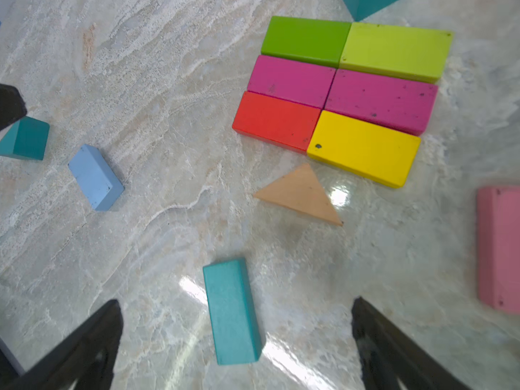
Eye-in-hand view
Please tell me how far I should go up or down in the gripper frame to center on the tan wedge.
up 9 mm
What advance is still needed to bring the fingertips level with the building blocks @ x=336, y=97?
109 mm
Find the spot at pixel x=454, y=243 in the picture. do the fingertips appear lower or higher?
lower
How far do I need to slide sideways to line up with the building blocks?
right 65 mm
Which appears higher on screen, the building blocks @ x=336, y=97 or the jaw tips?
the building blocks @ x=336, y=97
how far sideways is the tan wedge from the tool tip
right 36 mm
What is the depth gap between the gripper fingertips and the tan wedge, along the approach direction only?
66 mm
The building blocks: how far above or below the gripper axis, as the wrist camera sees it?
up 58 mm
